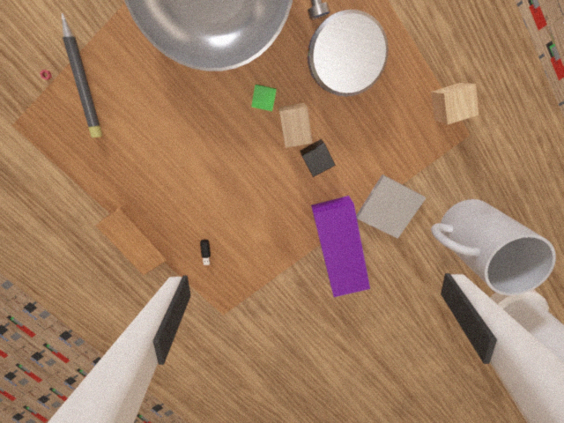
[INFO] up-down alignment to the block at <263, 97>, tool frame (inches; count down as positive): -1.6
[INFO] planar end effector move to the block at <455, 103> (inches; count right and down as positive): [6.9, -1.3]
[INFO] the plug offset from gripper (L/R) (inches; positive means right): -4.9
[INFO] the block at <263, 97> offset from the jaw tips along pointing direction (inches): 11.4
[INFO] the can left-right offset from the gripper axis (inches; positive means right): 2.1
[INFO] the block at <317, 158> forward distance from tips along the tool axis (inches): 11.1
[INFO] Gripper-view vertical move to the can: up
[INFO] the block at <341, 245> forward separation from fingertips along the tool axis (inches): 10.9
